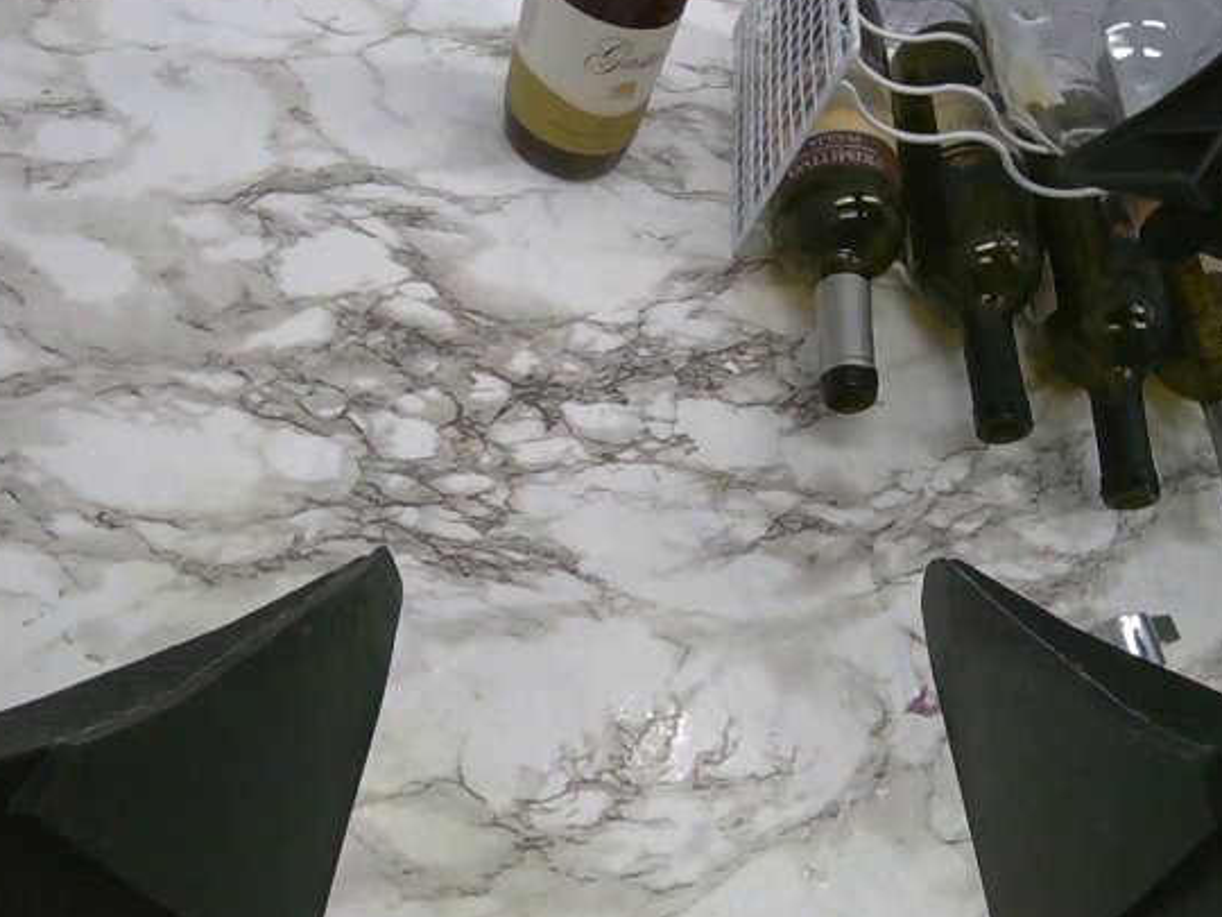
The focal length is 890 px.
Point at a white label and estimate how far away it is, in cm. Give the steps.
Pixel: (598, 64)
Endpoints: (520, 23), (654, 77)
Size in pixels = sqrt((654 - 520)**2 + (77 - 23)**2) = 144 px
Physical size ~ 7.0 cm
Distance = focal length * physical size / size in pixels = 890 * 7.0 / 144 = 43.3 cm
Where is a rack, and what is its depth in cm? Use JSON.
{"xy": [799, 60], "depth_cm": 46.1}
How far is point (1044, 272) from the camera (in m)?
0.541
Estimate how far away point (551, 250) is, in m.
0.471
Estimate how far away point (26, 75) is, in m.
0.409
